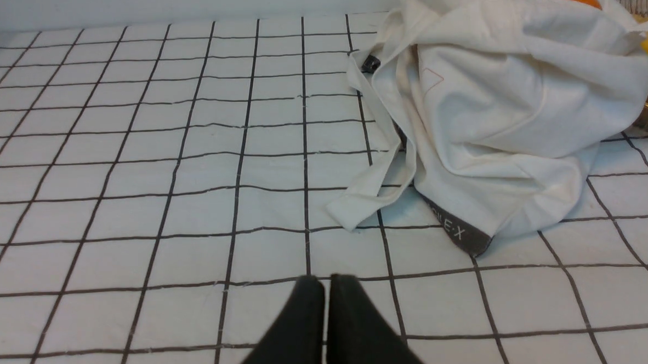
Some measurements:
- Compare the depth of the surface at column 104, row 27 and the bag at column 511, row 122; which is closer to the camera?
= bag at column 511, row 122
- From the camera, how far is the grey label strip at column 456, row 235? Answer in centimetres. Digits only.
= 29.9
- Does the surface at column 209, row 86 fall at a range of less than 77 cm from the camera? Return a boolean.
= true
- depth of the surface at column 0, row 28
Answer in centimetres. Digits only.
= 53.1
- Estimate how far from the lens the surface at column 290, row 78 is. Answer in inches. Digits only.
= 17.8
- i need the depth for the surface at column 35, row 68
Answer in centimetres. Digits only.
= 47.0
